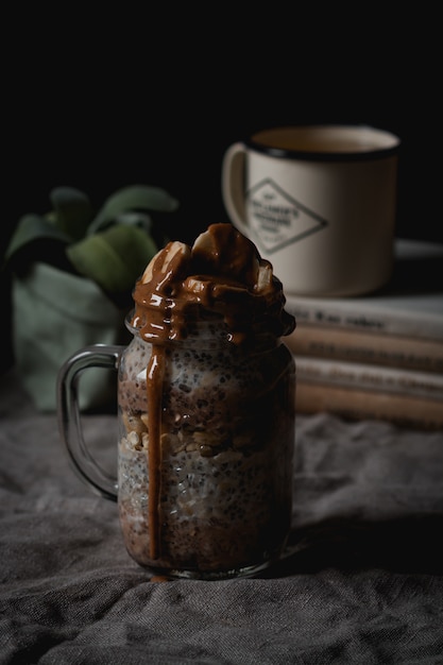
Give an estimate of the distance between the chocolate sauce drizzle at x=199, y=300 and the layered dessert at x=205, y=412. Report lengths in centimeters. 5.1 centimeters
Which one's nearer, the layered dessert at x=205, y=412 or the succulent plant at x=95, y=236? The layered dessert
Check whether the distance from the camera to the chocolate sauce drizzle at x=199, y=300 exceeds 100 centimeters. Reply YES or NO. NO
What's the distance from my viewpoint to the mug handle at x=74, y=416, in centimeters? 75.4 centimeters
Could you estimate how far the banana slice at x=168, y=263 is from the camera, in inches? 27.2 inches
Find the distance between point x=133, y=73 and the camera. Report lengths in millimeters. 1041 millimeters
